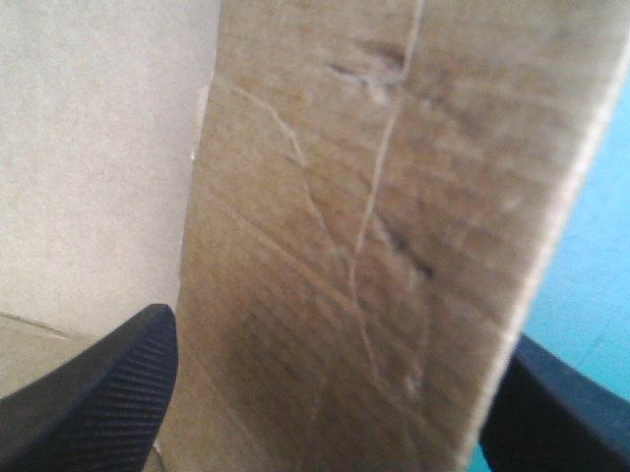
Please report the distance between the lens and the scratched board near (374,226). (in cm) 8.3 centimeters
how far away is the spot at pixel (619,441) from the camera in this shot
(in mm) 68 millimeters
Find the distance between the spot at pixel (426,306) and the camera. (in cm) 7.6 centimeters
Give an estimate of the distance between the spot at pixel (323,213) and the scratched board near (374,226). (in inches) 0.5 inches
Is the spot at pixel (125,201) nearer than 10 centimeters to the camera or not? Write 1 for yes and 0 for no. 0
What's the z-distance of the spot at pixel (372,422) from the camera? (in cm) 8.6 centimeters
